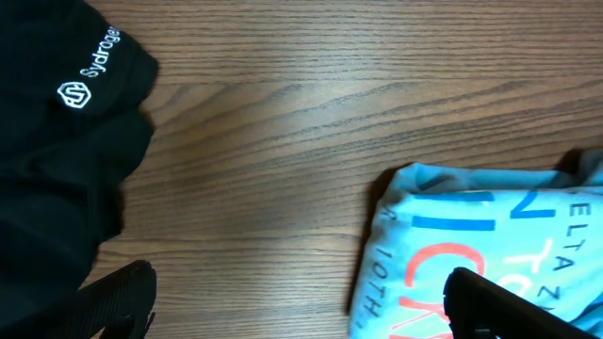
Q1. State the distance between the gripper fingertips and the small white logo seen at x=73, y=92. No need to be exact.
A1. 18 centimeters.

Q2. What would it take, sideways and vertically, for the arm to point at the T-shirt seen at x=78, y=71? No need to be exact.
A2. Left: 14 centimeters / up: 4 centimeters.

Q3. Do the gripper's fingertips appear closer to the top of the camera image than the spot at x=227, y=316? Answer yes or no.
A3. Yes.

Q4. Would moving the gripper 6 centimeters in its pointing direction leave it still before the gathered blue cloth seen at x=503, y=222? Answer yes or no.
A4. Yes.

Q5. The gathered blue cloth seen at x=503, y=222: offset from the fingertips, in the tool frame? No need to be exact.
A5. Right: 14 centimeters / down: 5 centimeters / forward: 10 centimeters.

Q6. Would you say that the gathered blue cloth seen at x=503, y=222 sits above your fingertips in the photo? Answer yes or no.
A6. Yes.

